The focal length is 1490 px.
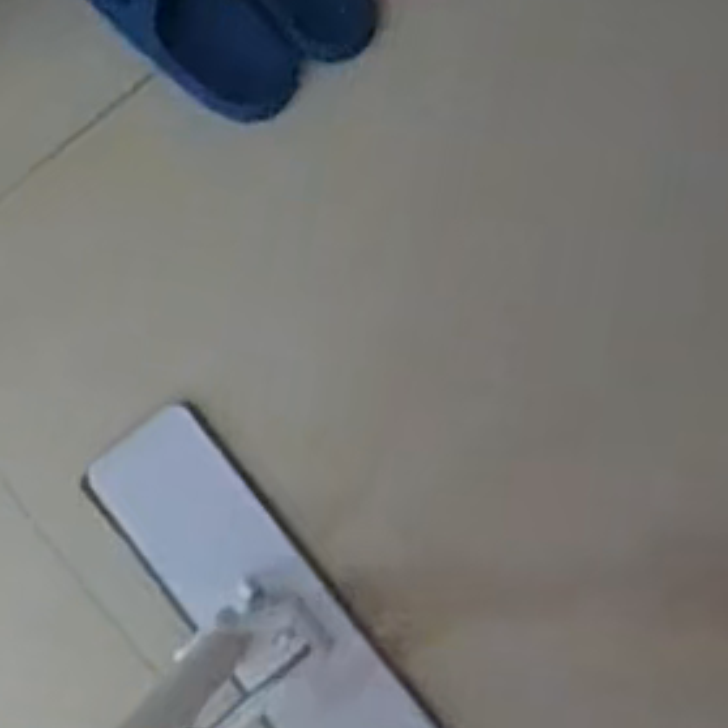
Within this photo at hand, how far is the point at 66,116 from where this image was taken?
121.2 centimetres

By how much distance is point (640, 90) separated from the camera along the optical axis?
4.310ft

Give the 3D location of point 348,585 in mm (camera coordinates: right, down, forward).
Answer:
(-13, 182, 1233)

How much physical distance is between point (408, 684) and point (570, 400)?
28.2cm

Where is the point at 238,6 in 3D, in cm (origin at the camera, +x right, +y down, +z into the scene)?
(-10.2, -29.2, 120.7)

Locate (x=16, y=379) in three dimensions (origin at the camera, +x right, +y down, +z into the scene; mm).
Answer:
(-286, 13, 1212)

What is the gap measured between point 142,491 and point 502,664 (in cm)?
33.6

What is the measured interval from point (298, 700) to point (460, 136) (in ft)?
1.602

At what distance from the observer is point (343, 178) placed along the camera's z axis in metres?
1.255

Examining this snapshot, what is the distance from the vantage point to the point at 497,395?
50.63 inches

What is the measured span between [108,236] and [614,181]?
1.444 feet

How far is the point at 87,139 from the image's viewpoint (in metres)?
1.216

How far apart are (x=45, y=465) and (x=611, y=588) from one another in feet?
1.592

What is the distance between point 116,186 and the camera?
1218mm

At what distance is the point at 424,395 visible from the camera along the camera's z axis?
1275 mm

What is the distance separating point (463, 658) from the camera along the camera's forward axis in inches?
49.91

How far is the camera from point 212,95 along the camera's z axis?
121.6 centimetres

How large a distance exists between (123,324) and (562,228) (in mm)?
387
